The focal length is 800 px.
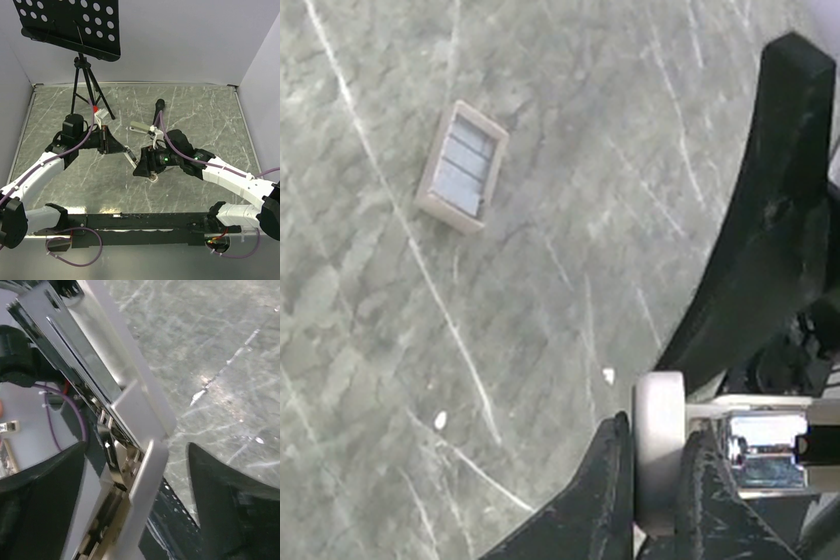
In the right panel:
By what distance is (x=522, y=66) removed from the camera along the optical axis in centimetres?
44.0

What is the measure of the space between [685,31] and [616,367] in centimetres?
25.0

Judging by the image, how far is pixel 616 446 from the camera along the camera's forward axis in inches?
5.04

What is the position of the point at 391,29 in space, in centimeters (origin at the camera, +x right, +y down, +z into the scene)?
(-7.4, -11.2, 39.0)

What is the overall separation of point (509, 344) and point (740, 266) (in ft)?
0.595

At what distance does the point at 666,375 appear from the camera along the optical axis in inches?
5.58

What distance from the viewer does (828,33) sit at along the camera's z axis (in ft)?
2.333

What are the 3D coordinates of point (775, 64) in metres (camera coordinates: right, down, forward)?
(0.057, -0.057, 0.209)

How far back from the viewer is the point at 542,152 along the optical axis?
17.15 inches

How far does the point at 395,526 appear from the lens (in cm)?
33.3

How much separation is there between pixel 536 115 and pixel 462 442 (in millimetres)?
178

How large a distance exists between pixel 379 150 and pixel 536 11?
5.53 inches

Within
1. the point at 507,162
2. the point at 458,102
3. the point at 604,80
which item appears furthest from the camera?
the point at 604,80

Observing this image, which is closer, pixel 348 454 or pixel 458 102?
pixel 348 454

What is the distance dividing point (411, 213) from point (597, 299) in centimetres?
11.3

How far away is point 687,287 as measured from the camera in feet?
1.612

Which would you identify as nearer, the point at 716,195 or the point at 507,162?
the point at 507,162

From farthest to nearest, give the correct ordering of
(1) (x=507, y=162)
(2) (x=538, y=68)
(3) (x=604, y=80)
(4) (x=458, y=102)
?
(3) (x=604, y=80) → (2) (x=538, y=68) → (1) (x=507, y=162) → (4) (x=458, y=102)

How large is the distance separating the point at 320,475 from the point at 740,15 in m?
0.459

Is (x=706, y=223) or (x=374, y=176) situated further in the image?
(x=706, y=223)

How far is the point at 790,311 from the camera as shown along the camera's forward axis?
0.857 feet

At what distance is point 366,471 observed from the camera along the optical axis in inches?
13.00

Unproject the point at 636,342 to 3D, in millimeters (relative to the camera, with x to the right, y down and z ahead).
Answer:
(44, 35, 451)
